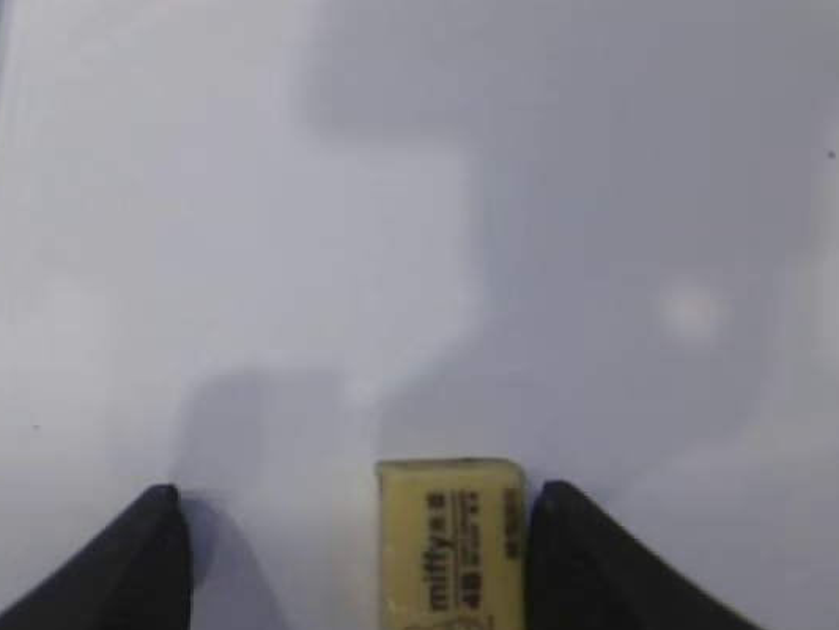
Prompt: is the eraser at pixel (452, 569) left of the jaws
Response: No.

